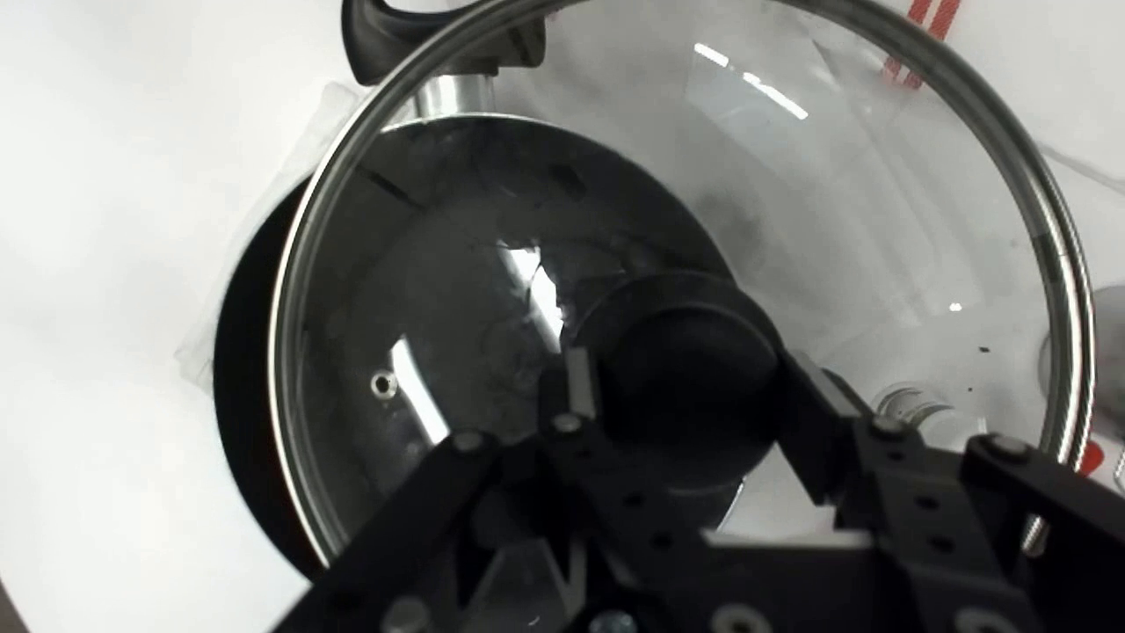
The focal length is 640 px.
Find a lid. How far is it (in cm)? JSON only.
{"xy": [767, 146], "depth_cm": 36.6}
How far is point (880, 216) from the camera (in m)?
0.372
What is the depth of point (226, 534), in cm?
41.6
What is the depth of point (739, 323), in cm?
15.7
